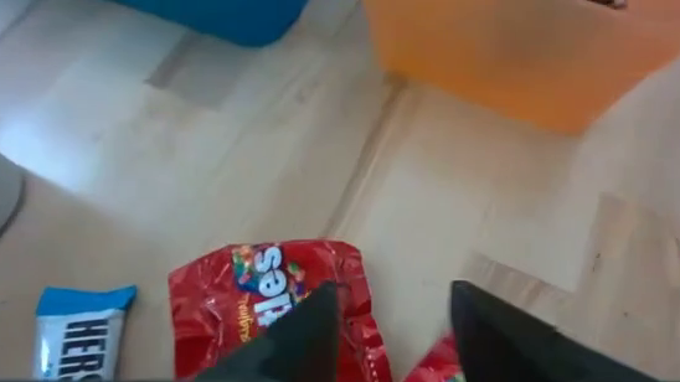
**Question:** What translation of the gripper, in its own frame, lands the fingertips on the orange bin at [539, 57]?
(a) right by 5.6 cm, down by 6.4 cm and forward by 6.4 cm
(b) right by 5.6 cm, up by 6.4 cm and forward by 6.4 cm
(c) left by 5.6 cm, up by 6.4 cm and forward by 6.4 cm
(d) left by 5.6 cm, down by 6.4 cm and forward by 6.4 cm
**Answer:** b

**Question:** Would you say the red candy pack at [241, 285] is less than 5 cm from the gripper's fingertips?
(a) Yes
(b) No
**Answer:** b

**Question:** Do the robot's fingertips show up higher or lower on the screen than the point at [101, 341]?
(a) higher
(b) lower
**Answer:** a

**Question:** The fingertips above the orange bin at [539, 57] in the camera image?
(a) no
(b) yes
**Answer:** a

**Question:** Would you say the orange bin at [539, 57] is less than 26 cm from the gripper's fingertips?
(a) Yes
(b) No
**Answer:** a

